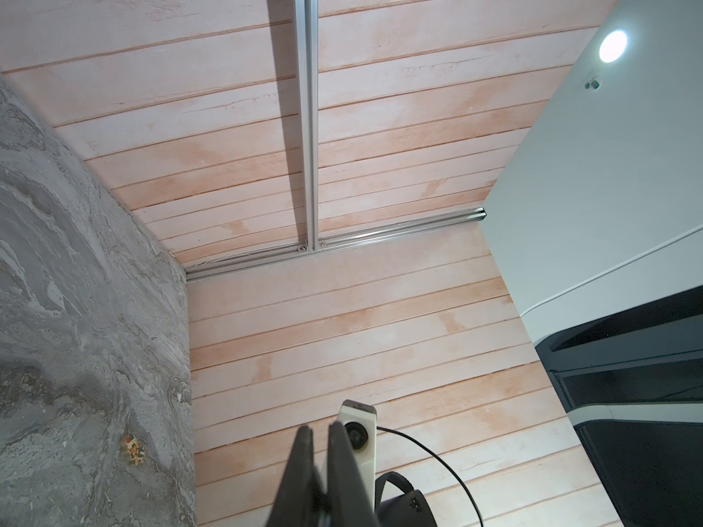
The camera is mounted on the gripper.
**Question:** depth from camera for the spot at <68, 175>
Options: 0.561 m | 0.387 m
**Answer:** 0.387 m

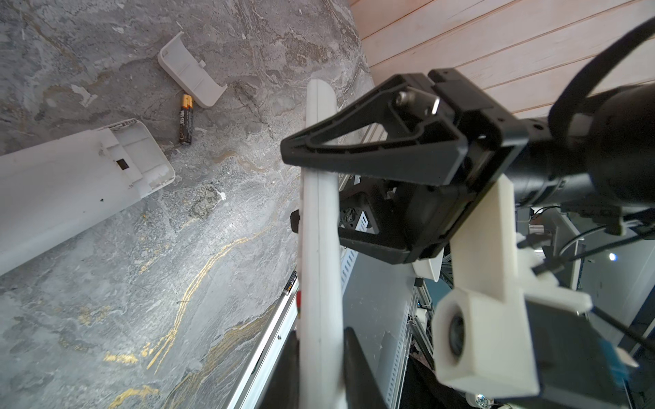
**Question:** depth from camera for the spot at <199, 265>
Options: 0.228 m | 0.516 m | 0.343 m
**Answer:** 0.228 m

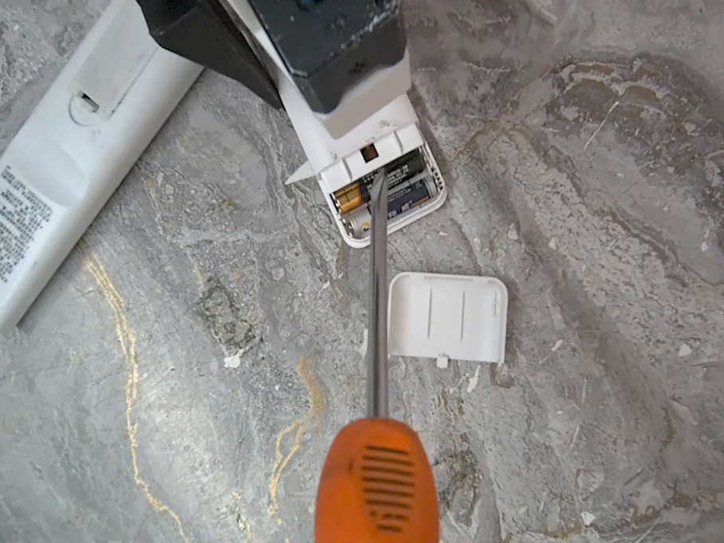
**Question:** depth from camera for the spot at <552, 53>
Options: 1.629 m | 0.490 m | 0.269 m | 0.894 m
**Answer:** 0.269 m

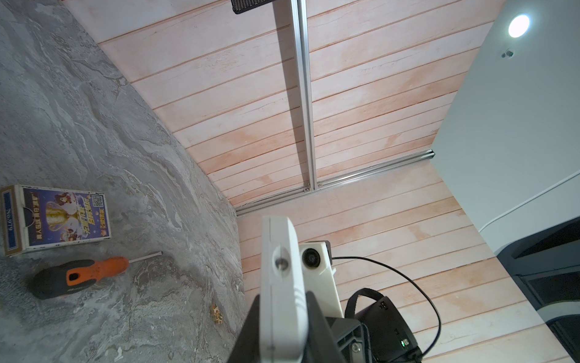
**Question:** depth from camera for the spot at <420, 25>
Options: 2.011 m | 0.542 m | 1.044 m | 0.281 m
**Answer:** 0.542 m

